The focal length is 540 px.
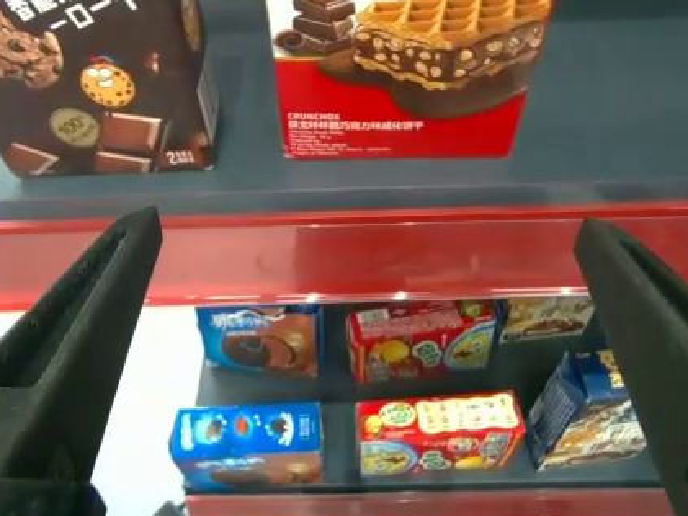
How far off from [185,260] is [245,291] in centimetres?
2.9

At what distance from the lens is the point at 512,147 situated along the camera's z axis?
0.774 ft

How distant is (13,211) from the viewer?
21.7 centimetres

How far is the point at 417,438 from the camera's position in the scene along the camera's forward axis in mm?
467

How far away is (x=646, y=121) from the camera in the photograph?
24.7cm

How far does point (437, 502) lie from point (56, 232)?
43.3 centimetres

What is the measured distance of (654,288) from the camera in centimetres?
10.2

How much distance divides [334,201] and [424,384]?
393 mm

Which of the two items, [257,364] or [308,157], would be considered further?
[257,364]

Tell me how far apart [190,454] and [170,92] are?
35.2 centimetres

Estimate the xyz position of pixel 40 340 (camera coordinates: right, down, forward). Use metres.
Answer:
(-0.050, 0.014, 0.086)

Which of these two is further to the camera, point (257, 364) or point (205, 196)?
point (257, 364)

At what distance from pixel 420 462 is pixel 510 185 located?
1.156 ft

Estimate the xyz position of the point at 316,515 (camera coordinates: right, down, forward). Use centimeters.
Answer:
(-2.7, 24.9, 51.4)

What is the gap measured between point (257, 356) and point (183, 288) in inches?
13.90

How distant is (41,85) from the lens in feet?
0.624

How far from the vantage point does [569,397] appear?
1.457 ft

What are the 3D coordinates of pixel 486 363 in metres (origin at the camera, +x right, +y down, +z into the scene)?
(0.151, 0.112, 0.575)

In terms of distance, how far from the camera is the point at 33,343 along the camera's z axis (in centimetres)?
8.4

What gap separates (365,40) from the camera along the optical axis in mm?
186
